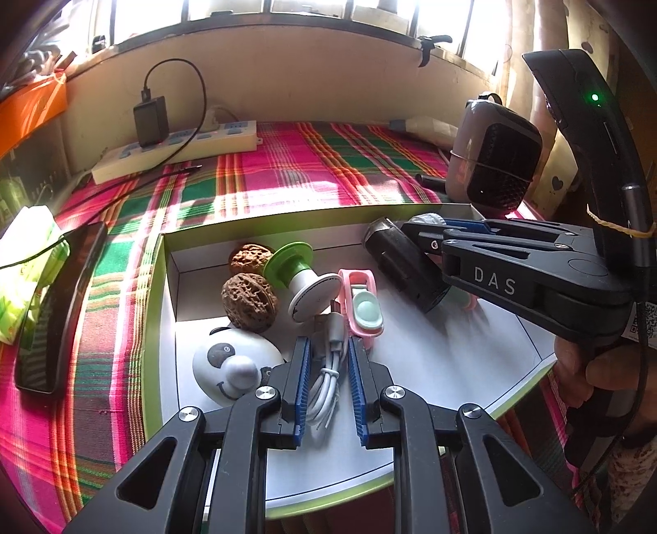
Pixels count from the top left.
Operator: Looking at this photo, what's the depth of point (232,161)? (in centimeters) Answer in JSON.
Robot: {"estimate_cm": 26.5}
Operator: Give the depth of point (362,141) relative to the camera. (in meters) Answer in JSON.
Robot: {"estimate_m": 0.363}
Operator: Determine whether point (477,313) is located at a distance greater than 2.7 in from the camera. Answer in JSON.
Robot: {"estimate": true}
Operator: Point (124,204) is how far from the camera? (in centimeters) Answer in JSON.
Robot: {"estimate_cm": 20.0}
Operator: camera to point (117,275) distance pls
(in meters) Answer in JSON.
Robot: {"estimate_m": 0.143}
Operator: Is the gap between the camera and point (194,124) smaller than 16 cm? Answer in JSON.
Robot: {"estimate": false}
